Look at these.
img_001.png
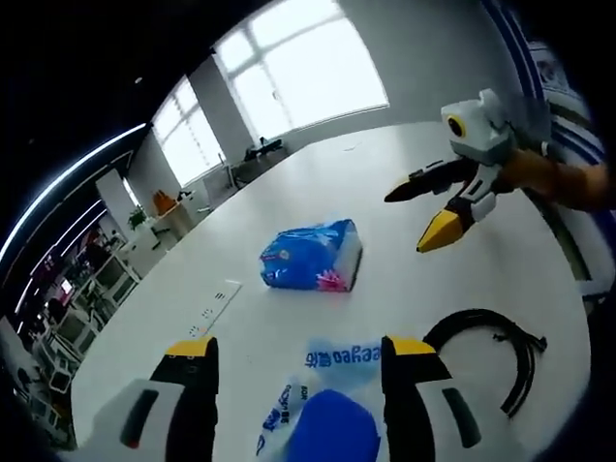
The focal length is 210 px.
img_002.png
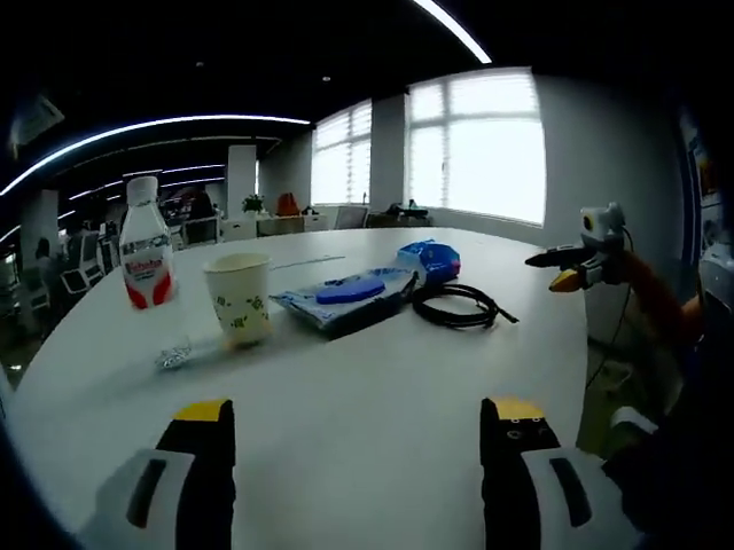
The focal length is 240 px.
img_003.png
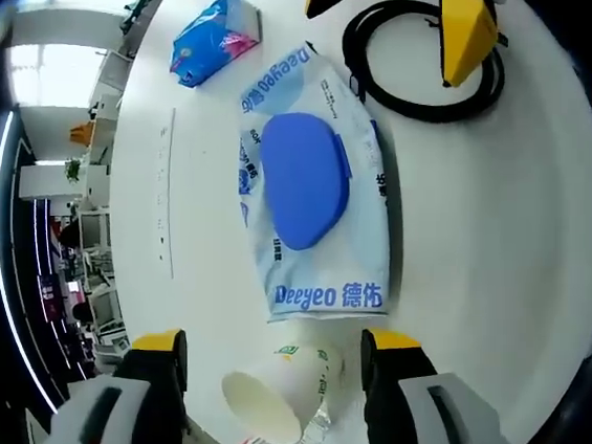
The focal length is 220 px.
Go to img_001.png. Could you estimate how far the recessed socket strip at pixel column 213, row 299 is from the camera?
0.350 m.
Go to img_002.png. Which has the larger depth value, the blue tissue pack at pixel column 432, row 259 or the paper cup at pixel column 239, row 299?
The blue tissue pack.
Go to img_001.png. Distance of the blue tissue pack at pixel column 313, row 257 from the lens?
0.253 m.
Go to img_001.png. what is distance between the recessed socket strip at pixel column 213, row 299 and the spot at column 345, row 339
0.269 m.
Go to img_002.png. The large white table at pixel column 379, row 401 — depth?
0.166 m.
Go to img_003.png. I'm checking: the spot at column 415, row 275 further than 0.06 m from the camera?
Yes.
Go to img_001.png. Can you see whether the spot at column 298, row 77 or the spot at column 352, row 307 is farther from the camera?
The spot at column 298, row 77.
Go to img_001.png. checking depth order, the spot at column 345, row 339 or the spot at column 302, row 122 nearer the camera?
The spot at column 345, row 339.
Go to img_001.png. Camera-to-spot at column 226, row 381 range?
0.192 m.
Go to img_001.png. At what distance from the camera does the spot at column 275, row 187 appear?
0.840 m.
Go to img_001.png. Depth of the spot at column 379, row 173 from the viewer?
0.555 m.
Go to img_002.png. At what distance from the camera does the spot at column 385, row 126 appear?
2.623 m.
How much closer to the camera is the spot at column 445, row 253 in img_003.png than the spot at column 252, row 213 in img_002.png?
2.777 m.
